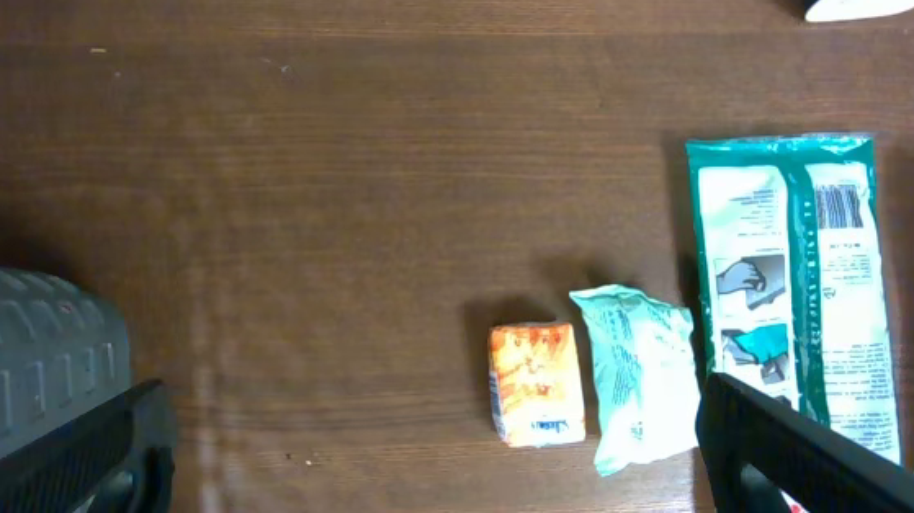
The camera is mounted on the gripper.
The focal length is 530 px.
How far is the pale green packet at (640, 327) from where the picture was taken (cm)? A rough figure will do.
32 cm.
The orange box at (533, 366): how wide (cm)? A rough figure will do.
6 cm.
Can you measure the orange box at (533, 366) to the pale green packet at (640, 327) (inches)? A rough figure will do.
3 in.
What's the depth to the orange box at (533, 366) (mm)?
335 mm.
